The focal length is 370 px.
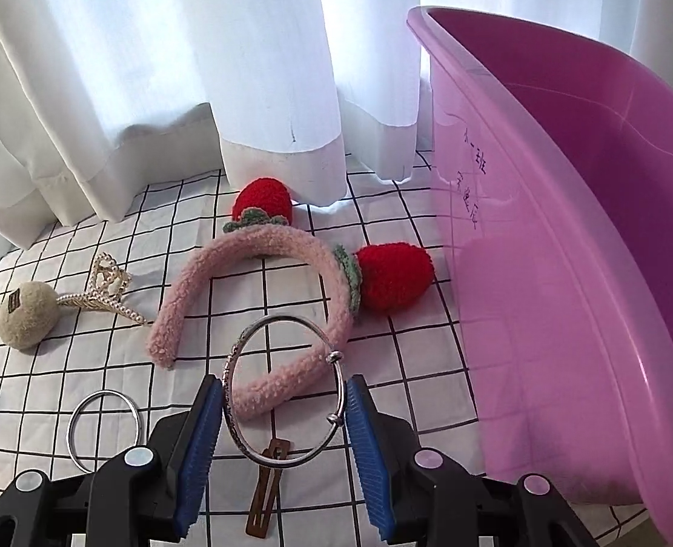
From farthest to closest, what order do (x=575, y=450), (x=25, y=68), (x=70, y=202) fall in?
1. (x=70, y=202)
2. (x=25, y=68)
3. (x=575, y=450)

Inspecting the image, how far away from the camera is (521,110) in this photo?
12.0cm

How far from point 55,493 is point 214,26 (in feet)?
0.96

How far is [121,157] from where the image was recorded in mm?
359

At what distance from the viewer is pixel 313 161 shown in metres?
0.32

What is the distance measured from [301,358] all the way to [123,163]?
0.31 meters

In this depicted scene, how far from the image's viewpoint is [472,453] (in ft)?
0.72

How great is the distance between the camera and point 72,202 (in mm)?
360

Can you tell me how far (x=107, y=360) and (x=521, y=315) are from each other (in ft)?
0.99

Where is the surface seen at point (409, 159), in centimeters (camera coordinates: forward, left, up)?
(36.5, -7.7, 11.6)

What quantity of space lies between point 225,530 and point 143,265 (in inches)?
9.92

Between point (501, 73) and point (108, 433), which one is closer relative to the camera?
point (108, 433)

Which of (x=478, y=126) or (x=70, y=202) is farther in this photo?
(x=70, y=202)

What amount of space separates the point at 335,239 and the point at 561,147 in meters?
0.27

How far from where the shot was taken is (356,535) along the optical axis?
18.7cm

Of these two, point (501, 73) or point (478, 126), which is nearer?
point (478, 126)

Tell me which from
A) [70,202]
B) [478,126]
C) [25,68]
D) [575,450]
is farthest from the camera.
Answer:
[70,202]

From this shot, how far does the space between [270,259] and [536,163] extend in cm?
25.7

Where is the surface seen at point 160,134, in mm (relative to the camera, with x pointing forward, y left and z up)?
(364, 191, 160)

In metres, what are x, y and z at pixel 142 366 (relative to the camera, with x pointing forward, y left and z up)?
(0.260, 0.152, -0.073)

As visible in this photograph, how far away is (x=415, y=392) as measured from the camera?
9.73 inches

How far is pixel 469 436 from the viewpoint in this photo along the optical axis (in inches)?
8.88

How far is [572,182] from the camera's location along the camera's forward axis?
0.09 metres
